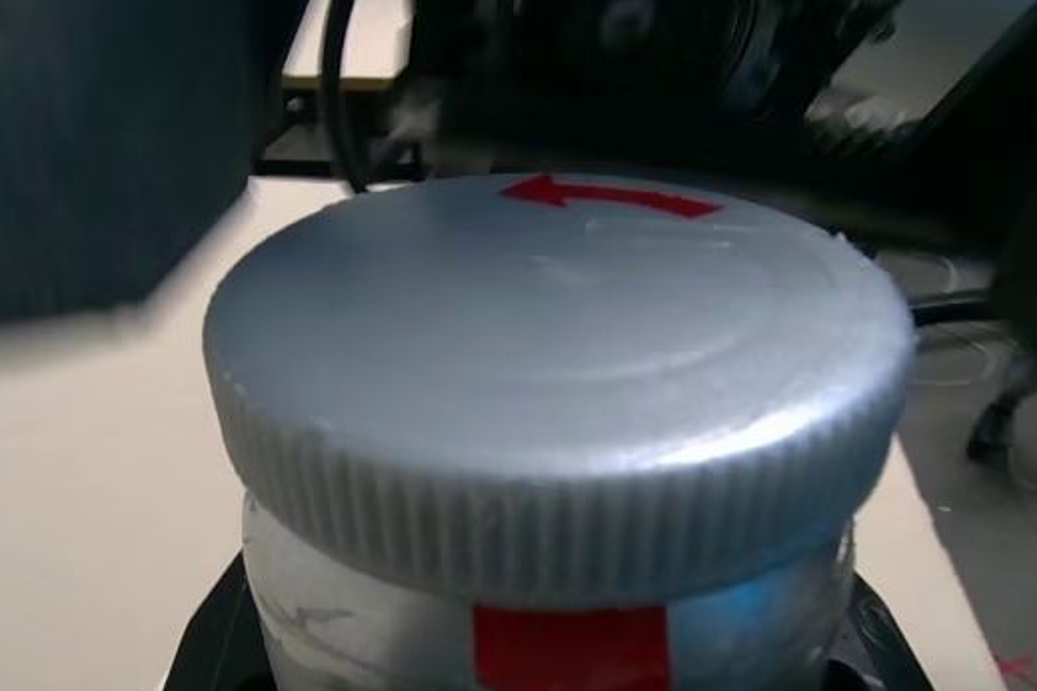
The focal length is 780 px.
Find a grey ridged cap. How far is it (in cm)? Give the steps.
Location: (558, 392)
Edges: (212, 390), (904, 390)
Size in the image = 904 - 212 = 692 px
Physical size ≈ 5.6 cm
Depth = focal length × physical size / size in the image = 780 × 5.6 / 692 = 6.3 cm
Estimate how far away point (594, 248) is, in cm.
7.9
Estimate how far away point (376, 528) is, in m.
0.06
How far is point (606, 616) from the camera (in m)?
0.06
